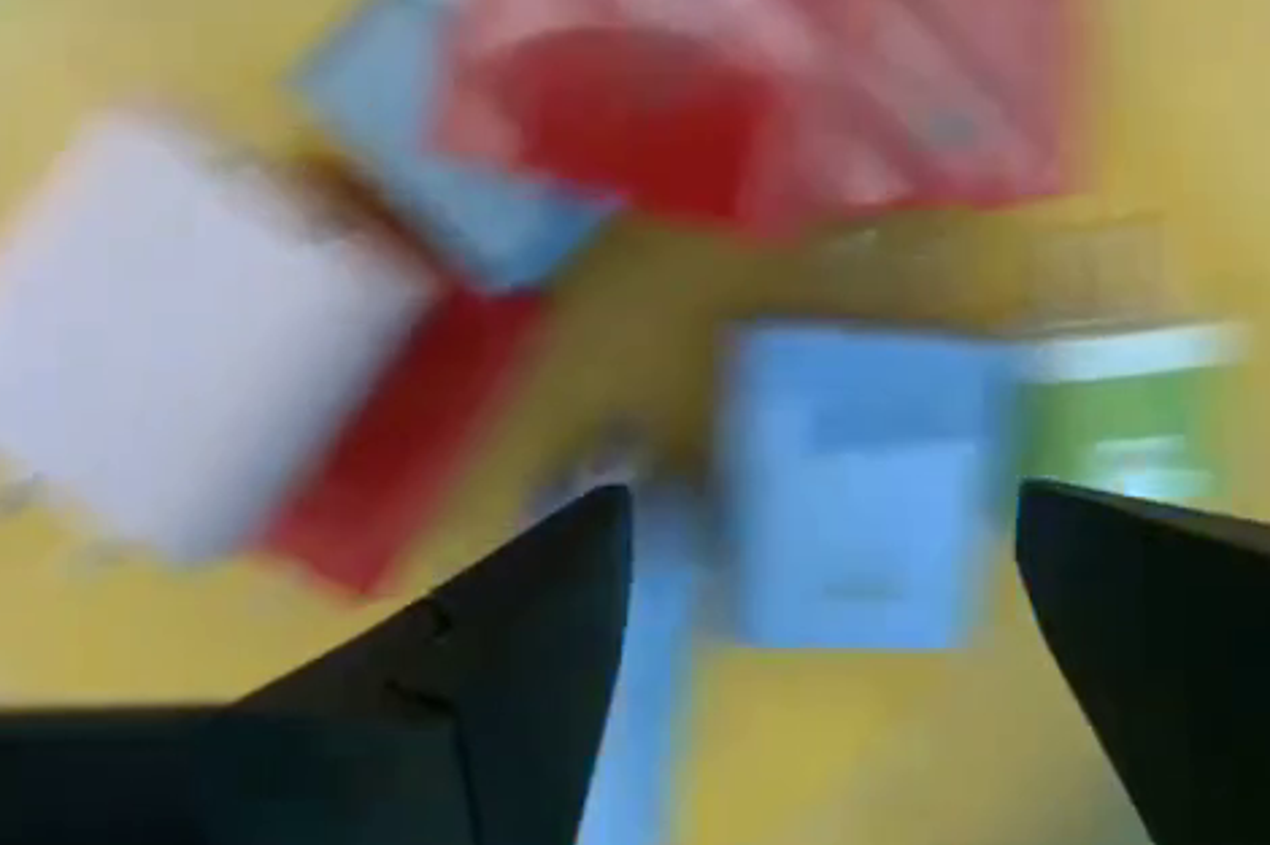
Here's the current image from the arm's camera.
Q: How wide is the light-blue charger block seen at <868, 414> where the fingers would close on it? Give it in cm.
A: Somewhere near 4.4 centimeters.
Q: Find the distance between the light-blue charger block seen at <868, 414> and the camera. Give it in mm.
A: Roughly 140 millimeters from the viewpoint.
